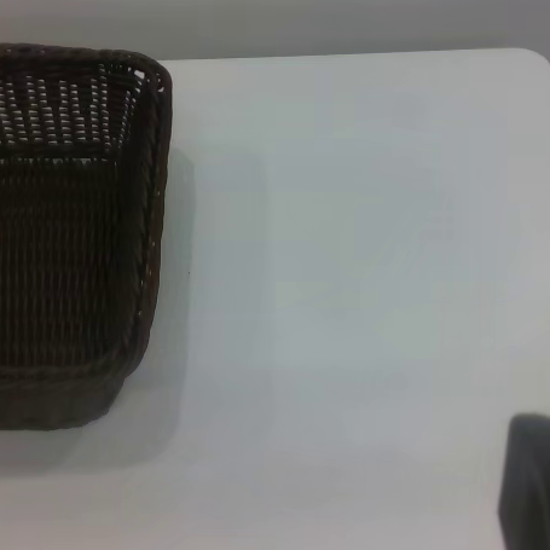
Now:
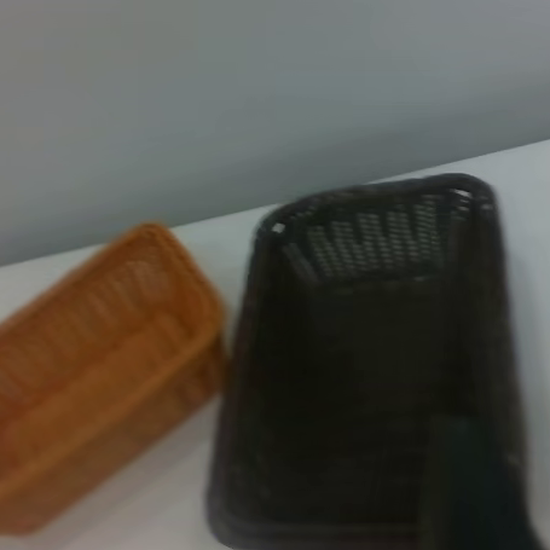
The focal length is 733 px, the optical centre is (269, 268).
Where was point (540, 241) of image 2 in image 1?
[206, 142]
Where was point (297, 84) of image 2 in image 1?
out of view
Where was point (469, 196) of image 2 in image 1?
[145, 77]
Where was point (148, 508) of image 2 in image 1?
out of view
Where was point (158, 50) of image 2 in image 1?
out of view
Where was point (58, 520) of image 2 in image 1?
out of view
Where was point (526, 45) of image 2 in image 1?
out of view
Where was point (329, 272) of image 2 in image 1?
out of view
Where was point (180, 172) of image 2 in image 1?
out of view
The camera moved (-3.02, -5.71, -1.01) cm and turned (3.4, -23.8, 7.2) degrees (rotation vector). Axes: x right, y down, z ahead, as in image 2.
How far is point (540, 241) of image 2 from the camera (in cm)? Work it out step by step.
Same point in image 1: (206, 142)
Lens distortion: small
With the camera's turn undone = (206, 142) rotated by (-3.4, 23.8, -7.2) degrees = (505, 171)
Disparity in y = 171 - 241 = -70 px
Pixels from centre = 171 - 268 = -97 px
Depth = (focal length * move down - pixels from centre * move ahead) / disparity = (733 * (-5.71) - (-97) * (-1.01)) / (-70) = (-4185.43 - 97.97) / (-70) = -4283.4 / (-70) = 61.2 cm
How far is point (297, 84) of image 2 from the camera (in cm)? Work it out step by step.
Same point in image 1: out of view, so can't triangulate
Estimated depth ~ 72.0 cm
